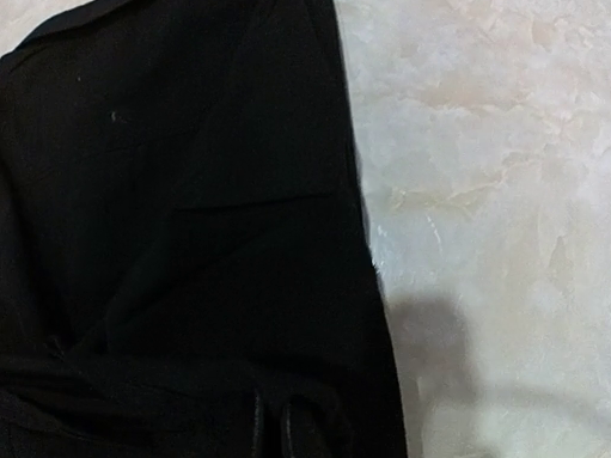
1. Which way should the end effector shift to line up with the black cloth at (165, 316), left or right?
Left.
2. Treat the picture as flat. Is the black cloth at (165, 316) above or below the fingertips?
Above.
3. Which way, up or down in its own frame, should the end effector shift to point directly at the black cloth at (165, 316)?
Down.
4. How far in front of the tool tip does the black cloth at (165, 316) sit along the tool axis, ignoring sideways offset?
0.063 m.
